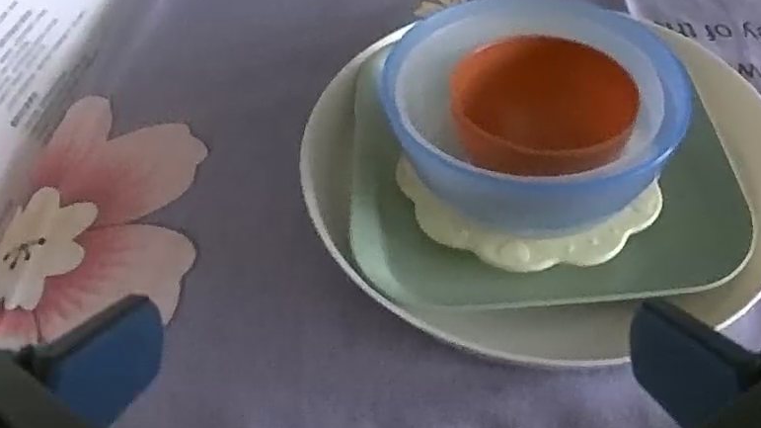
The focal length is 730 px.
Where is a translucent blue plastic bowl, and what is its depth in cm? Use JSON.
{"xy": [416, 76], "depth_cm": 25.3}
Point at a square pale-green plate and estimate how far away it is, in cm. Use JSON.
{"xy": [695, 246], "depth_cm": 23.3}
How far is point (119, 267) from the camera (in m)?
0.26
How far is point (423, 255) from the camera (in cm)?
24.4
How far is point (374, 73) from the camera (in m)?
0.31
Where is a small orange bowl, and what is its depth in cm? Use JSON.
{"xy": [536, 103], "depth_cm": 26.3}
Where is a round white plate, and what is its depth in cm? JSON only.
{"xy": [536, 335], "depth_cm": 21.4}
